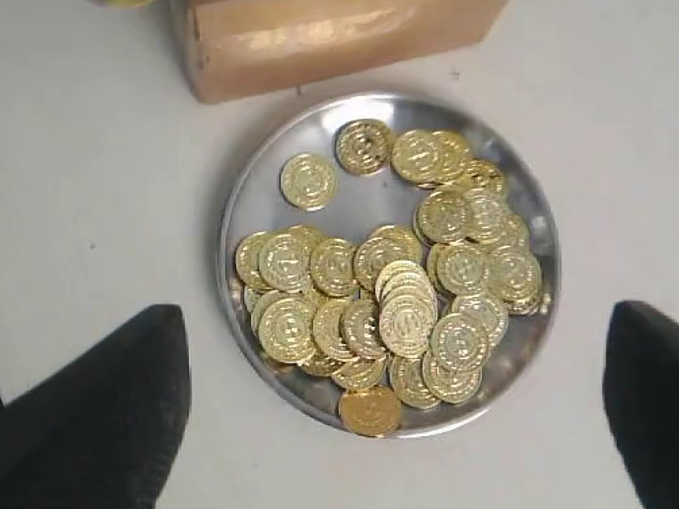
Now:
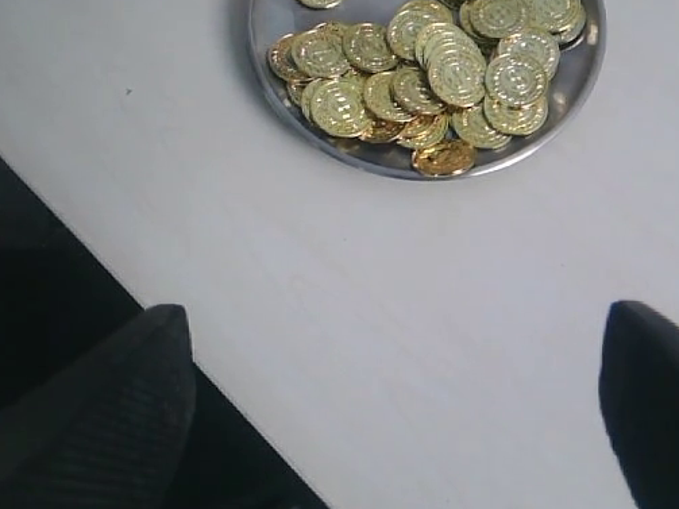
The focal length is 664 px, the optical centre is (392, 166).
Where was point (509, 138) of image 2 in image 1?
[438, 402]
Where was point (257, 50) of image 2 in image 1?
[227, 241]
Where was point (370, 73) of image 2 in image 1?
[327, 296]
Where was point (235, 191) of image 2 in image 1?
hidden
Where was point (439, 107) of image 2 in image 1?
[381, 351]
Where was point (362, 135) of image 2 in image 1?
[300, 363]
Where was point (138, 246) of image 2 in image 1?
hidden
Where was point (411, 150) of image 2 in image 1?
[342, 389]
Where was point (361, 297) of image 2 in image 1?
out of view
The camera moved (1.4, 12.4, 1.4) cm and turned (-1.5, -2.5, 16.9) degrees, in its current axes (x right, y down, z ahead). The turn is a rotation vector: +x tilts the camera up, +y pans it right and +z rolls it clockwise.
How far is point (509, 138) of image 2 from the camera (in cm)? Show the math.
Match in image 1: (438, 402)
Lens distortion: small
With the camera's turn undone = (438, 402) rotated by (1.5, 2.5, -16.9) degrees = (530, 357)
Parallax in y = 357 - 138 = 219 px
Pixels from centre = 357 - 166 = 191 px
Depth = (focal length · move down - pixels from centre · move ahead) / parallax = (664 · 12.4 - 191 · 1.4) / 219 = (8233.6 - 267.4) / 219 = 7966.2 / 219 = 36.4 cm
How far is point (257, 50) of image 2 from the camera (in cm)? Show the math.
Match in image 1: (227, 241)
Lens distortion: small
With the camera's turn undone = (227, 241) rotated by (1.5, 2.5, -16.9) degrees = (283, 263)
Parallax in y = 263 - 50 = 213 px
Pixels from centre = 263 - 166 = 97 px
Depth = (focal length · move down - pixels from centre · move ahead) / parallax = (664 · 12.4 - 97 · 1.4) / 213 = (8233.6 - 135.8) / 213 = 8097.8 / 213 = 38.0 cm
